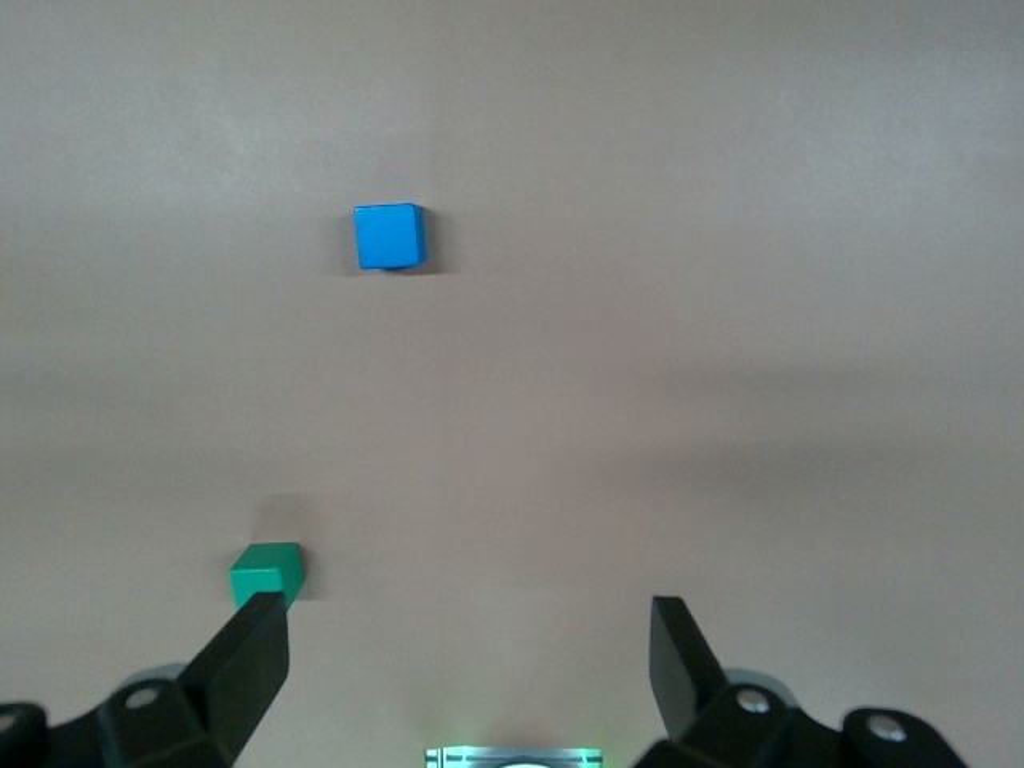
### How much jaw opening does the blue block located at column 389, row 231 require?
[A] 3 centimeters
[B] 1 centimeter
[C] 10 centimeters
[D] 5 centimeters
[D]

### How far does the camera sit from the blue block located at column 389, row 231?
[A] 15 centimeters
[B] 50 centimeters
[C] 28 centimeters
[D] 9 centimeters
[B]

